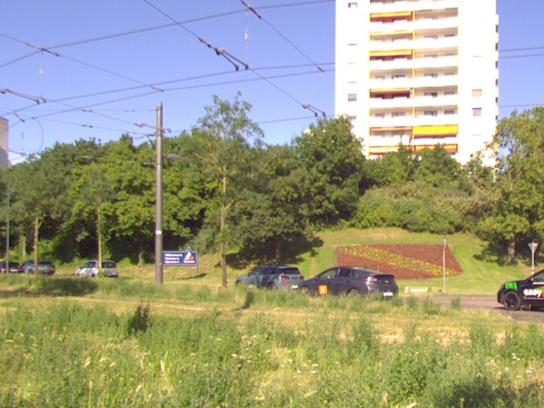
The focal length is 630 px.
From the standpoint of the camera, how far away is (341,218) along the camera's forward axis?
5432cm

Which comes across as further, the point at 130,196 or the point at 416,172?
the point at 416,172

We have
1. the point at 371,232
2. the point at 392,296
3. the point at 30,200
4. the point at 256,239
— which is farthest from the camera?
the point at 371,232

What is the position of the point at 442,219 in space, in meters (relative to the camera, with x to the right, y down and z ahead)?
(14.19, 1.23, 51.59)

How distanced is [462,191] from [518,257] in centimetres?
1068

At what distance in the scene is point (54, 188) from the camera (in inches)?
1604

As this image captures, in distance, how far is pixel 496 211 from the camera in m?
44.4

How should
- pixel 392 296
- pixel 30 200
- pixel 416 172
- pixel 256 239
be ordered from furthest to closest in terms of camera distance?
pixel 416 172 → pixel 256 239 → pixel 30 200 → pixel 392 296

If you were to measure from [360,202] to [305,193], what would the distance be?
881 centimetres

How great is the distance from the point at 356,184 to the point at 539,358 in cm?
4599

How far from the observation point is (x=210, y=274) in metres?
50.3

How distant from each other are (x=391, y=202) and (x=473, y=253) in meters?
9.18

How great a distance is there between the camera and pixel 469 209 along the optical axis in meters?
51.8

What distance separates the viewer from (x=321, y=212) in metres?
53.1

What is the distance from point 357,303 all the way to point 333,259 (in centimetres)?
3017

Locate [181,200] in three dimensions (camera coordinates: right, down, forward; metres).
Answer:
(-7.50, -0.17, 56.07)

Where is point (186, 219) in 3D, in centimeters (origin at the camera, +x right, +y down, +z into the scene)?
(-715, 137, 5607)

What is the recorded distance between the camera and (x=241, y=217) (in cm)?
4439

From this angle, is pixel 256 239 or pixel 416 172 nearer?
pixel 256 239

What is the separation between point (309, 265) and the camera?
156 ft

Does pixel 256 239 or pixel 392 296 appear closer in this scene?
pixel 392 296

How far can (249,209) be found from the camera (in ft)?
145

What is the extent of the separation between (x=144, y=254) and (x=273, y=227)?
20.2 metres
